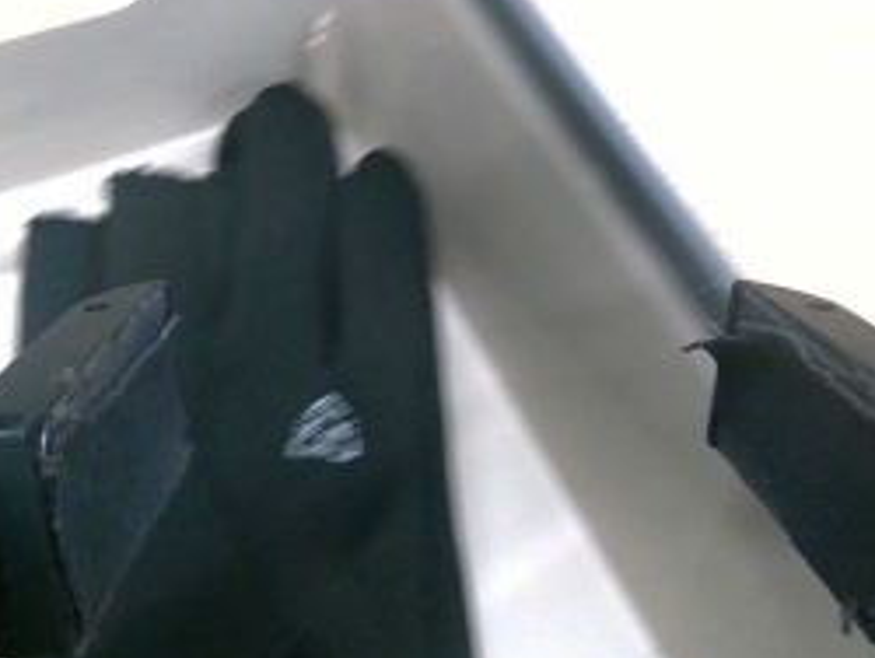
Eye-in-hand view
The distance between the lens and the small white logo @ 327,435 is 207mm.
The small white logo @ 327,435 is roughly 17mm across.
